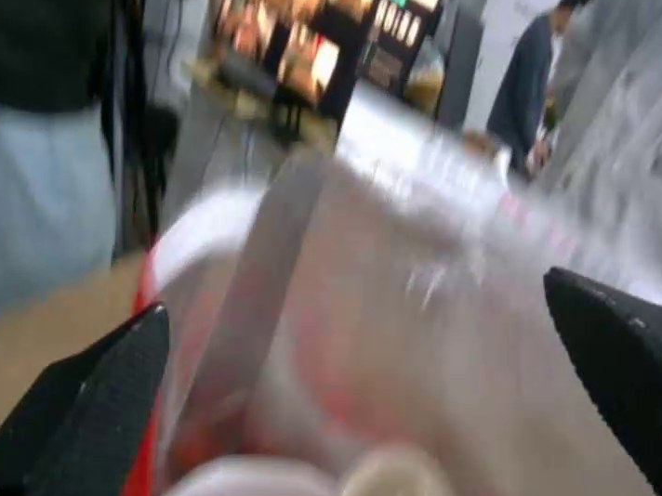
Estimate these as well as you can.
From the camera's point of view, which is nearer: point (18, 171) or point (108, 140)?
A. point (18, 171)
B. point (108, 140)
A
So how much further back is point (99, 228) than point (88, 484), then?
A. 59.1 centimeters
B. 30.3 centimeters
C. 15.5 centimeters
A
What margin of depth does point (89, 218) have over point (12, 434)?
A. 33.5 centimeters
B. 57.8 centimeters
B
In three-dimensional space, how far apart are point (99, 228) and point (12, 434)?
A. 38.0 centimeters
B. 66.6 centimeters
B
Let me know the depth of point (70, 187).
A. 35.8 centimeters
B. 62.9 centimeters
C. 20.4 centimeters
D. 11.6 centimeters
B
